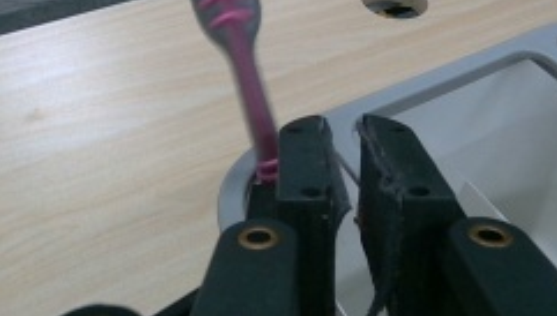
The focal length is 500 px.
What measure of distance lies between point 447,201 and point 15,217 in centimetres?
22.3

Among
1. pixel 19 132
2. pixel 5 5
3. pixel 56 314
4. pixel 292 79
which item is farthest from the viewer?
pixel 5 5

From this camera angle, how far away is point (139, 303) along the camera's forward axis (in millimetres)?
216

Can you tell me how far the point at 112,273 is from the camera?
0.224 meters

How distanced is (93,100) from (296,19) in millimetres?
145

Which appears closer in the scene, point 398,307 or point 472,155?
point 398,307

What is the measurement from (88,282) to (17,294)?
0.093ft

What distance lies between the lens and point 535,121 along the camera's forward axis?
0.175m

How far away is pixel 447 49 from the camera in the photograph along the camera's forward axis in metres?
0.328

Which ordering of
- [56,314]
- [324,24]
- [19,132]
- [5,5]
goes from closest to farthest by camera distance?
[56,314], [19,132], [324,24], [5,5]

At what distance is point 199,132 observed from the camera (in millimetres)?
277

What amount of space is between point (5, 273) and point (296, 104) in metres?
0.166

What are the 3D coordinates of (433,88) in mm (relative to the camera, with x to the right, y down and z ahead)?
(45, -20, 143)

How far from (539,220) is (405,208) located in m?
0.159

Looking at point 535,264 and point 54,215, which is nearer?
point 535,264

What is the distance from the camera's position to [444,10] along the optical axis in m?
0.357

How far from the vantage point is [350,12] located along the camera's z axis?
13.83 inches

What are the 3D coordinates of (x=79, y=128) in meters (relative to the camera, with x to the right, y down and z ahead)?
(-0.107, -0.017, 0.276)

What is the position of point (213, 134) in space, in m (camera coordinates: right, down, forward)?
(-0.035, -0.013, 0.276)

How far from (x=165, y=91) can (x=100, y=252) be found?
0.106m

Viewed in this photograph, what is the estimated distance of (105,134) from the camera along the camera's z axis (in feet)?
0.899

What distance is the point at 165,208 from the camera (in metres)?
0.245

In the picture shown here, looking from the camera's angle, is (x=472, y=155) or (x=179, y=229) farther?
(x=179, y=229)
